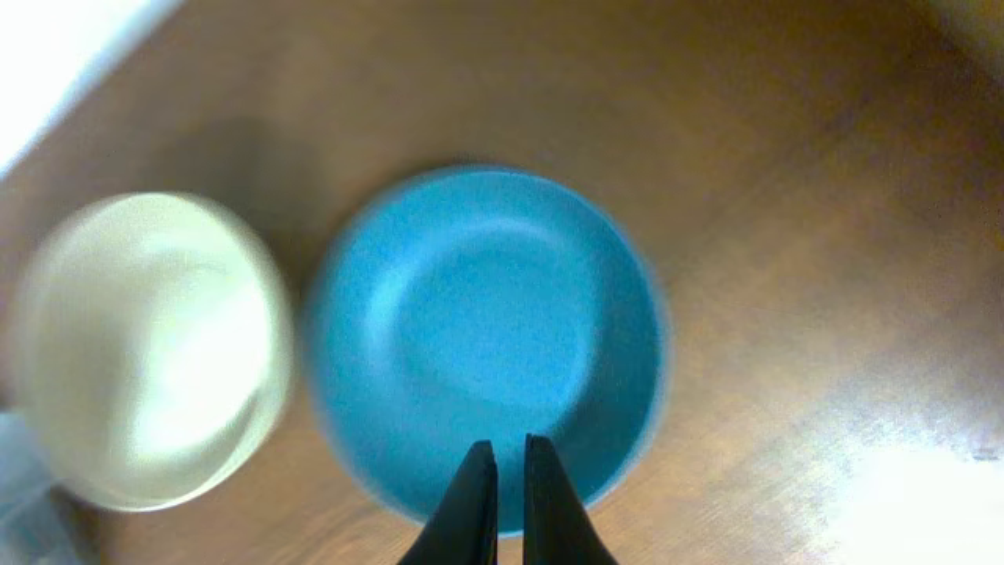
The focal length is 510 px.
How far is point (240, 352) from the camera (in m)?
0.380
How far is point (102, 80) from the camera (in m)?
0.415
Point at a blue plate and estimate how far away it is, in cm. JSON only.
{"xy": [487, 335], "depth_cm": 34.0}
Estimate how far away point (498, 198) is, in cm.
32.6
